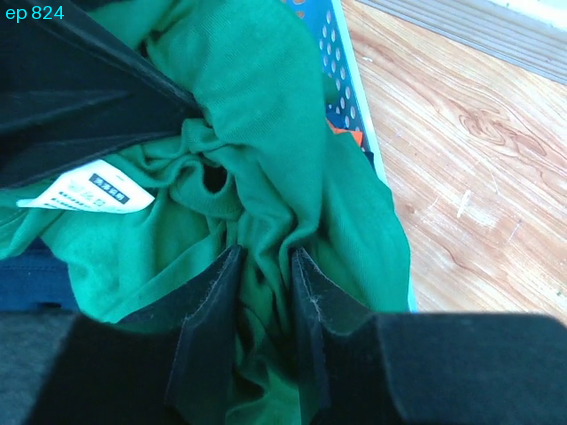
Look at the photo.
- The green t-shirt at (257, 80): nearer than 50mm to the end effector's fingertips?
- Nope
